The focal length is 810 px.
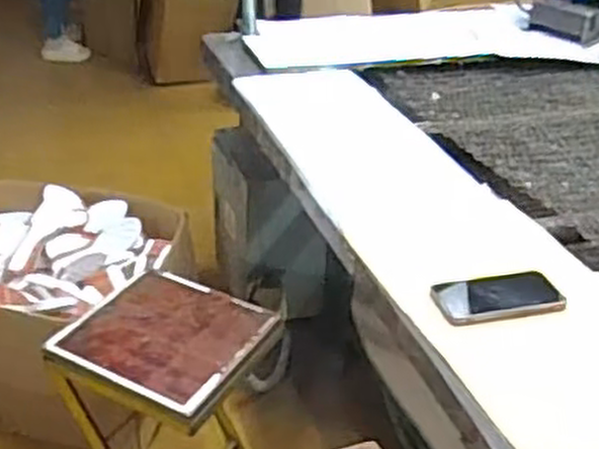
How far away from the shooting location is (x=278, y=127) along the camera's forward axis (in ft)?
4.955

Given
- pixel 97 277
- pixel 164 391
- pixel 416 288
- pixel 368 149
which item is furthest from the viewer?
pixel 97 277

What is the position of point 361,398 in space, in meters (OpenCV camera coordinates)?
(0.152, 0.426, 1.978)

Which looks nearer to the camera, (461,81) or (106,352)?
(106,352)

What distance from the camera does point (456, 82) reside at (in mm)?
1853

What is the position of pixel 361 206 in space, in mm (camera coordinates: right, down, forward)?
(98, -28, 1271)

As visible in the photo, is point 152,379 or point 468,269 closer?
point 468,269

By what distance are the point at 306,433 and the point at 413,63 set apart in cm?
91.4

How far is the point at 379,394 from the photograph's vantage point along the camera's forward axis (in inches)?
77.57

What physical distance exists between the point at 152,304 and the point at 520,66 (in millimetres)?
1097

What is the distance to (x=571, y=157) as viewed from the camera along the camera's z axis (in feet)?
5.076

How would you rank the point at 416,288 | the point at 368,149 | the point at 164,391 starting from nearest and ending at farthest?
the point at 416,288
the point at 164,391
the point at 368,149

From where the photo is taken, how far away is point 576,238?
4.071ft

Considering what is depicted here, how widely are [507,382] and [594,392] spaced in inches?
3.71

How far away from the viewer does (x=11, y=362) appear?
180.2 cm

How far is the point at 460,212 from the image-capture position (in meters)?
1.267

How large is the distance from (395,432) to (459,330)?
987 mm

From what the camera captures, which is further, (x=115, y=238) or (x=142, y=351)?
(x=115, y=238)

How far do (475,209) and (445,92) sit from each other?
0.581 metres

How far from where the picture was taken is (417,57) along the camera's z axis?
194.9cm

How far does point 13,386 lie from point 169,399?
75.6cm

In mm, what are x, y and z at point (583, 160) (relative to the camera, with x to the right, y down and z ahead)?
(535, -121, 1539)

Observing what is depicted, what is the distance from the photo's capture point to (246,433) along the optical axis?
1.890 metres
